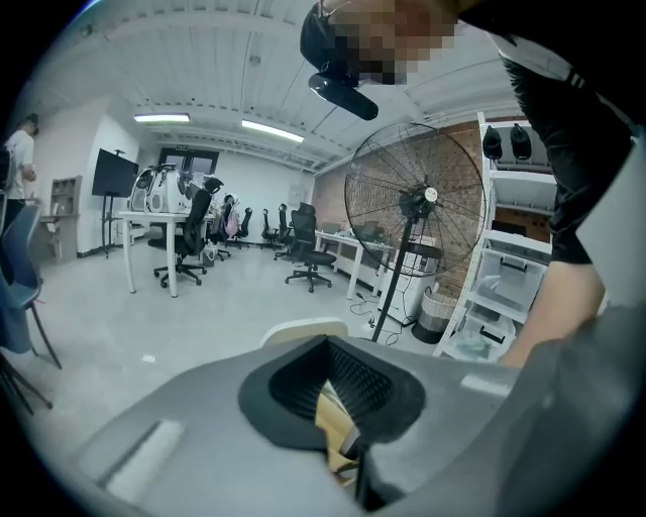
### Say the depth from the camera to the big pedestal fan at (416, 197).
It's roughly 63.4 centimeters from the lens.

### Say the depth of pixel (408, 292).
It's roughly 140.1 centimeters from the lens.

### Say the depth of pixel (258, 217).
It's roughly 405.3 centimeters from the lens.

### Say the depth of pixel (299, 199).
It's roughly 437.2 centimeters from the lens.

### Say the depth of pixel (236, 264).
It's roughly 239.2 centimeters from the lens.

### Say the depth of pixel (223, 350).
It's roughly 75.2 centimeters from the lens.

